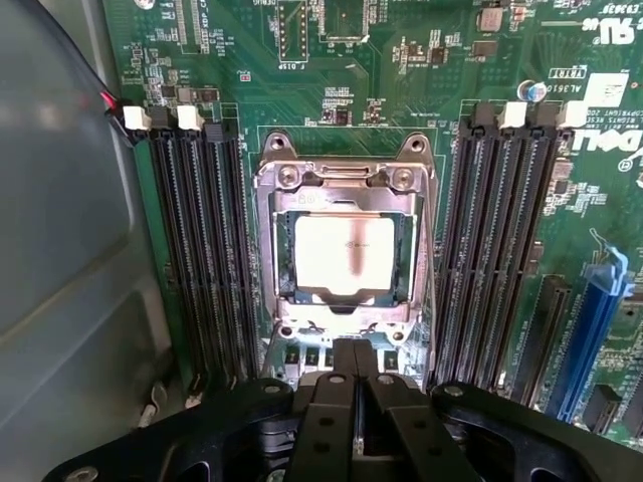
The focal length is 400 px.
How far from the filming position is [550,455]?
0.255 feet

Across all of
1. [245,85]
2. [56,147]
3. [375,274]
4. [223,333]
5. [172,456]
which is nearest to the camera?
[172,456]

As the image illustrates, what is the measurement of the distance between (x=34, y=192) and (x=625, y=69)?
205mm

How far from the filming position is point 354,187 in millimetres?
161

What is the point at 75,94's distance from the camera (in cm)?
13.7

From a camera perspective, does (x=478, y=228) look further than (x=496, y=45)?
Yes

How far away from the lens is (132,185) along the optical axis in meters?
0.171

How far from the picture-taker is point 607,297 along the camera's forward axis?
0.170 meters

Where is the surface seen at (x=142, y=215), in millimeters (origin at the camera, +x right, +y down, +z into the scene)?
(-82, -14, 180)

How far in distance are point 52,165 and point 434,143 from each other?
137 mm

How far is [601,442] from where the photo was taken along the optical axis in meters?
0.078

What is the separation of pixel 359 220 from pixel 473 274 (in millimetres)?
59

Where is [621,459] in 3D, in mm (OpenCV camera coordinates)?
(56, 40, 73)

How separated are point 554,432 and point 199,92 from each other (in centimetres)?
15.8

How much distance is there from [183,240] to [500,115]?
0.471ft

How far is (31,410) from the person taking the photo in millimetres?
124

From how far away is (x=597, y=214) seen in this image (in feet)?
0.542

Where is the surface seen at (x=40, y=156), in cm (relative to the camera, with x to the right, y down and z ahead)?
(-8.8, -2.8, 12.3)

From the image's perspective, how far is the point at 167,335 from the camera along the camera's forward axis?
0.213 metres

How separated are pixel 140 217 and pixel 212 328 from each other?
0.218 feet

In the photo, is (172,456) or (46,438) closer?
(172,456)

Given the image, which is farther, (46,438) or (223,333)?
(223,333)

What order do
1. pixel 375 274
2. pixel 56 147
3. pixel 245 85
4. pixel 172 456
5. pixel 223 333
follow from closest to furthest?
pixel 172 456, pixel 56 147, pixel 245 85, pixel 375 274, pixel 223 333
